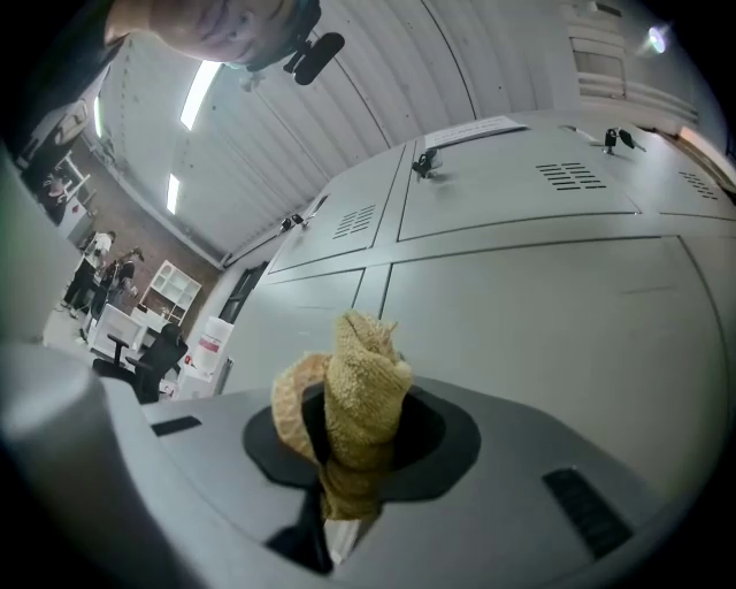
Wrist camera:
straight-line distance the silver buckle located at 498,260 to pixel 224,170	can't see any silver buckle
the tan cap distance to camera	can't see any tan cap
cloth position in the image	354,420
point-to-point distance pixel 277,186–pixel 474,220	2.404 meters
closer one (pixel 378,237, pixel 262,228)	pixel 378,237
